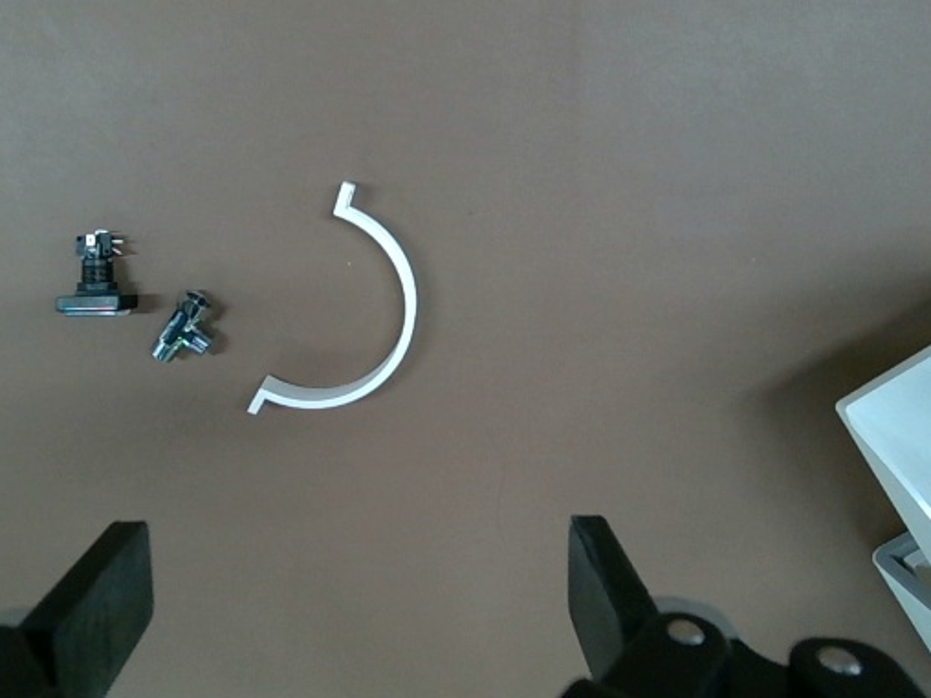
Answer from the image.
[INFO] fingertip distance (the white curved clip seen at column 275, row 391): 0.405 m
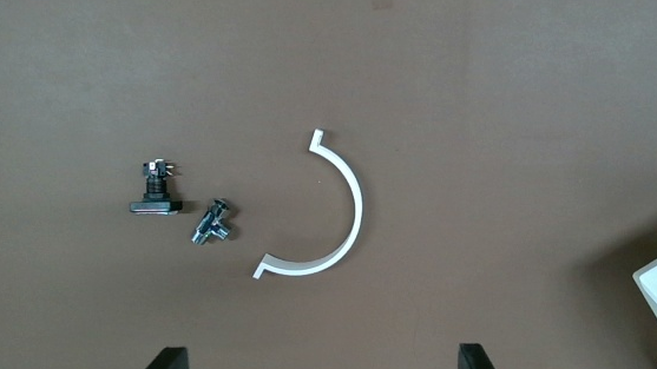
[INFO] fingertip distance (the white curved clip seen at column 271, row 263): 0.404 m
